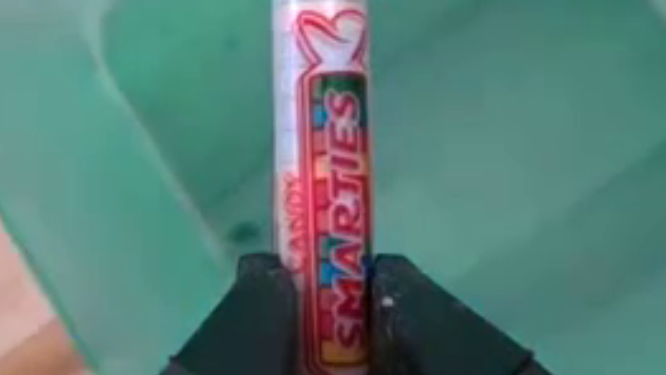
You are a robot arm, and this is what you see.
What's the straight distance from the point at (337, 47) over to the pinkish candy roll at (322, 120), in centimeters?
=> 1.0 cm
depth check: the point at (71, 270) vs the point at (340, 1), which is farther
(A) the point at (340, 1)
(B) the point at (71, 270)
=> (B) the point at (71, 270)
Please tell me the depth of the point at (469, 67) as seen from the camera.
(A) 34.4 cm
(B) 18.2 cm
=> (B) 18.2 cm
